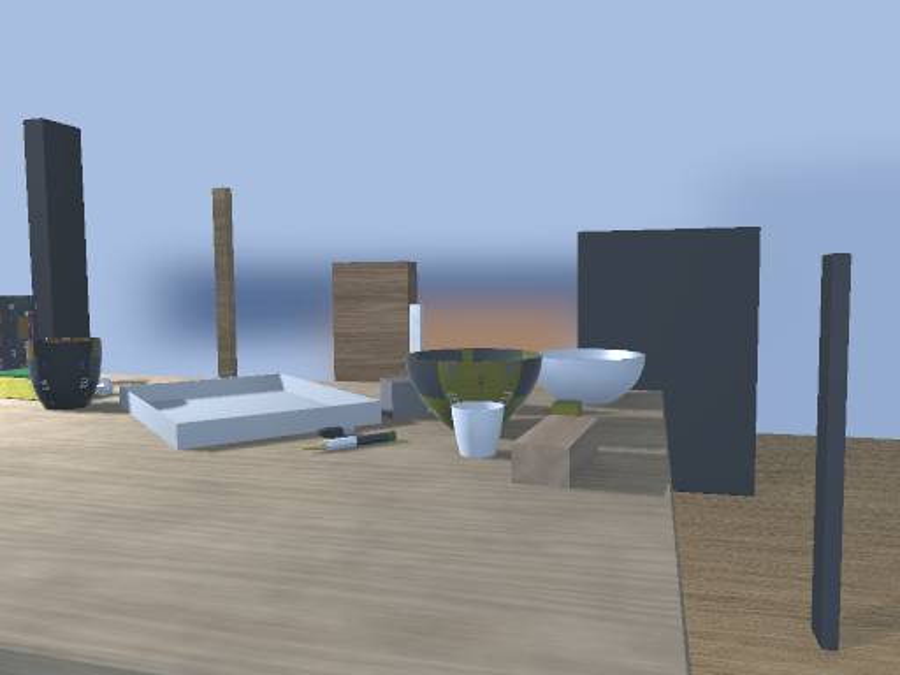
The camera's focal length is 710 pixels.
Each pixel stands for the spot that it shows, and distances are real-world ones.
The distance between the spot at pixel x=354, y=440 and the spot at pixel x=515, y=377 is 15.9 cm.
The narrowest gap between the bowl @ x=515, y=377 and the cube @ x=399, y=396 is 1.6 cm.
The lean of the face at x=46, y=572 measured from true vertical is 90 degrees.
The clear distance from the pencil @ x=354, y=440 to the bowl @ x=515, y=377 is 4.7 cm.
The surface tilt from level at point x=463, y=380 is 74 degrees.
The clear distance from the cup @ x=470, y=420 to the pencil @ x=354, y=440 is 7.1 cm.
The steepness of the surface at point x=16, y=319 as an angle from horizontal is 90 degrees.
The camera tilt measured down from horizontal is 4 degrees.
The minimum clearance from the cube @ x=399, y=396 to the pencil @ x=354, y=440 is 9.7 cm.
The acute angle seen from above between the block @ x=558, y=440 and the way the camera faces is 22 degrees.
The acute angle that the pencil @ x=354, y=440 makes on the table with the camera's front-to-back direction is 56 degrees.
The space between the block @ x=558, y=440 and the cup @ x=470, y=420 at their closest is 3.2 cm.
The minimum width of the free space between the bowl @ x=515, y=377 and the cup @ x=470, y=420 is 2.5 cm.
